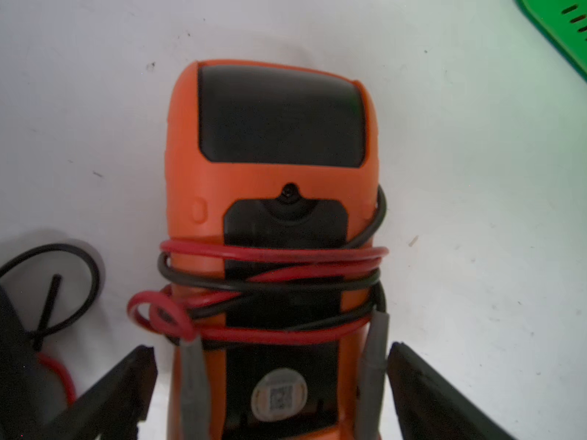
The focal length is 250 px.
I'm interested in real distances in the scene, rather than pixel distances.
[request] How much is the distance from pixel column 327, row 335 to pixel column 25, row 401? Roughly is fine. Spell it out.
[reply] four inches
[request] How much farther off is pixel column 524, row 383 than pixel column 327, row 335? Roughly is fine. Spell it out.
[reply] four inches
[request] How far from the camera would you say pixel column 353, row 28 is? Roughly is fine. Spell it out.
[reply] five inches
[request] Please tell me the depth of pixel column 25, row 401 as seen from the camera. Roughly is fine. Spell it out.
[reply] three inches
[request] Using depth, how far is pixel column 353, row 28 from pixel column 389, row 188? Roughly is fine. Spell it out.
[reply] three inches
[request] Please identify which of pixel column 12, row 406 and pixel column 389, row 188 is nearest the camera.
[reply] pixel column 12, row 406
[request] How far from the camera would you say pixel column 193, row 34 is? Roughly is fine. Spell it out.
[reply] four inches
